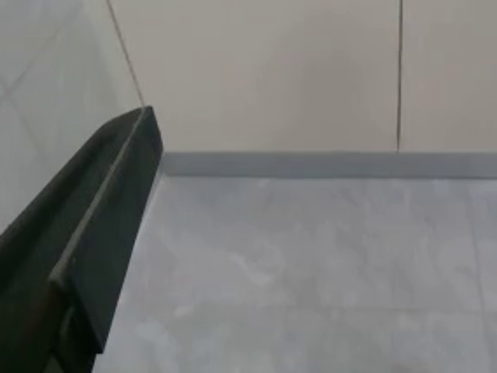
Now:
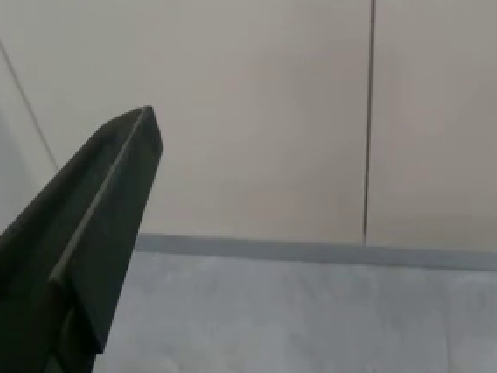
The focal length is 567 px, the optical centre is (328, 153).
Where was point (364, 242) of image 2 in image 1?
[398, 149]
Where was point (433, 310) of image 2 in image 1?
[459, 210]
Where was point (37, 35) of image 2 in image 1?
out of view
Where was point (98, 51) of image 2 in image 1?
out of view
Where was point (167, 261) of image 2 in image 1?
[226, 183]
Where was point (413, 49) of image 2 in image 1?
out of view
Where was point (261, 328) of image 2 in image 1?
[312, 229]
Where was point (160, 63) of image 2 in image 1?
out of view
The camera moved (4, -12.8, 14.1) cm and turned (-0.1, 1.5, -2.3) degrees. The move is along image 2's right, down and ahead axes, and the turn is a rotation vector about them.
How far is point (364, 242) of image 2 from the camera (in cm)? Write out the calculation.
Same point in image 1: (398, 149)
Lens distortion: small
With the camera's turn undone = (398, 149) rotated by (0.1, -1.5, 2.3) degrees = (383, 151)
Parallax in y = 151 − 242 = -91 px
Pixels from centre = 151 − 153 = -2 px
Depth = (focal length × move down − pixels from centre × move ahead) / parallax = (567 × (-12.8) − (-2) × 14.1) / (-91) = (-7257.6 − (-28.2)) / (-91) = -7229.4 / (-91) = 79.4 cm
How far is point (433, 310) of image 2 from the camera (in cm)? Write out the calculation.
Same point in image 1: (459, 210)
Lens distortion: small
With the camera's turn undone = (459, 210) rotated by (0.1, -1.5, 2.3) degrees = (441, 214)
Parallax in y = 214 − 310 = -96 px
Pixels from centre = 214 − 153 = 61 px
Depth = (focal length × move down − pixels from centre × move ahead) / parallax = (567 × (-12.8) − 61 × 14.1) / (-96) = (-7257.6 − 860.1) / (-96) = -8117.7 / (-96) = 84.6 cm
